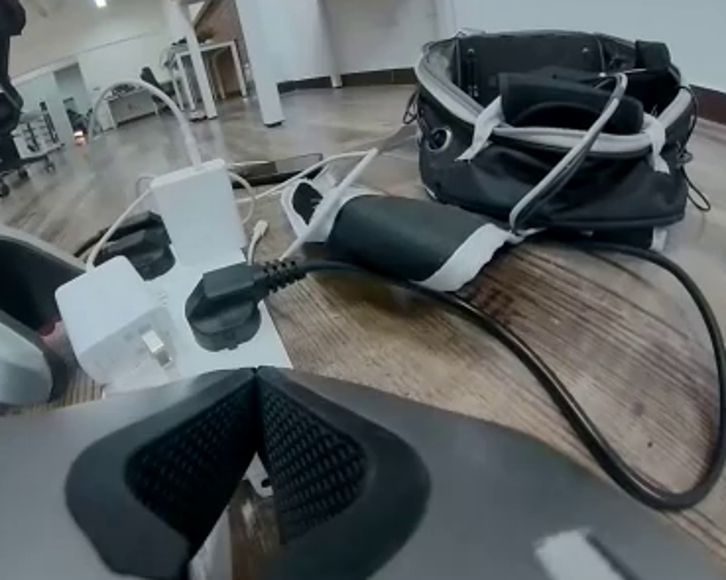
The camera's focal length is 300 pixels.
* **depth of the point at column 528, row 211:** 0.183 m
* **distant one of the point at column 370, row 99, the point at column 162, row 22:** The point at column 162, row 22
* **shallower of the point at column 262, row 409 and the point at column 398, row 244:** The point at column 262, row 409
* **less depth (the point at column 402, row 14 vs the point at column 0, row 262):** The point at column 0, row 262
